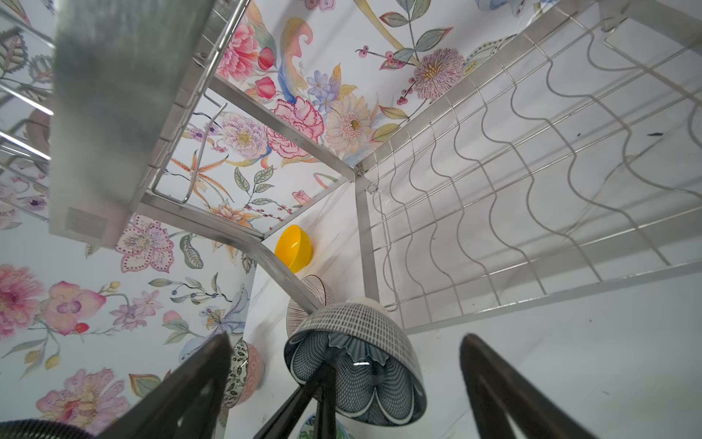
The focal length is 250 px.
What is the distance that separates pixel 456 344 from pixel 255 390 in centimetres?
45.2

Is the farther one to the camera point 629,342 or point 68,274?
point 68,274

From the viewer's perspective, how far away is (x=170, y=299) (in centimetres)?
66.8

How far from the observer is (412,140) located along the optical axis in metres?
0.41

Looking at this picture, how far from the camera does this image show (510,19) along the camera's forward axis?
15.25 inches

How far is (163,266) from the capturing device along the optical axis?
683mm

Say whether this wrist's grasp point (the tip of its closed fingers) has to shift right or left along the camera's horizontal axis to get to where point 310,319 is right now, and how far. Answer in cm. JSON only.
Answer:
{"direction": "left", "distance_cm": 2.3}

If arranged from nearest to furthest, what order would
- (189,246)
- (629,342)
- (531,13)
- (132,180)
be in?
(132,180), (629,342), (531,13), (189,246)

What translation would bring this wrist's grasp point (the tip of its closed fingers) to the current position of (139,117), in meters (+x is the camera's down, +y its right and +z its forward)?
(-0.080, -0.070, -0.008)

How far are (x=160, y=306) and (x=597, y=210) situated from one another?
2.845ft

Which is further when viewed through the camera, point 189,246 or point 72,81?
point 189,246

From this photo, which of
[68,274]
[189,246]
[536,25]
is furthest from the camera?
[189,246]

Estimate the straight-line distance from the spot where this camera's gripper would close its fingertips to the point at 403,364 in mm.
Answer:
92

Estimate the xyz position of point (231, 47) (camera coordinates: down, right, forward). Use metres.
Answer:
(-0.259, -0.190, 0.423)

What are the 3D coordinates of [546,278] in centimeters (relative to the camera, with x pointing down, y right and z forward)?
(6.8, 21.0, 25.1)

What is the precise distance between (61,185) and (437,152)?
0.39 meters

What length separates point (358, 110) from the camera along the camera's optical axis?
513 mm

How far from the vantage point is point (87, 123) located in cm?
8.7

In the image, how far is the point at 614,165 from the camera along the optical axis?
0.24 m

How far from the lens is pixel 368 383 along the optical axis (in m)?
0.22

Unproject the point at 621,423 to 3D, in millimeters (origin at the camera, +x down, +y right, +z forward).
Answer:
(155, 215, 189)

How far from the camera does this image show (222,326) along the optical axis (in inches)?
28.72

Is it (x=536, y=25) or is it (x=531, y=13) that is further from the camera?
(x=531, y=13)

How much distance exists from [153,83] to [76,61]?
0.02 metres

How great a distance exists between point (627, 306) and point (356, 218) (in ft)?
1.25

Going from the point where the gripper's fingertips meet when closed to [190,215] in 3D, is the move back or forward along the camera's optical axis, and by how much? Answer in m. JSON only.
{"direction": "forward", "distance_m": 0.124}

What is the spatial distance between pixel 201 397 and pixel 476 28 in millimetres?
529
